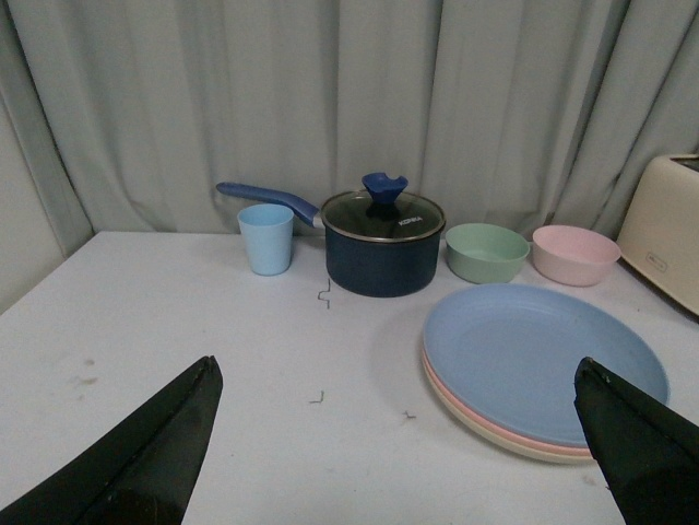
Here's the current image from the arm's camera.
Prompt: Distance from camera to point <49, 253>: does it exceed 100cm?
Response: no

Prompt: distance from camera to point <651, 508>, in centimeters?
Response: 7.8cm

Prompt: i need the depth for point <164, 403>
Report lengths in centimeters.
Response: 8.1cm

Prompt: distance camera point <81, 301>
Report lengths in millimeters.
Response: 564mm

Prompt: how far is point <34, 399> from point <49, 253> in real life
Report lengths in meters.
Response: 0.284m

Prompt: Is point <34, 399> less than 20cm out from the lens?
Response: no

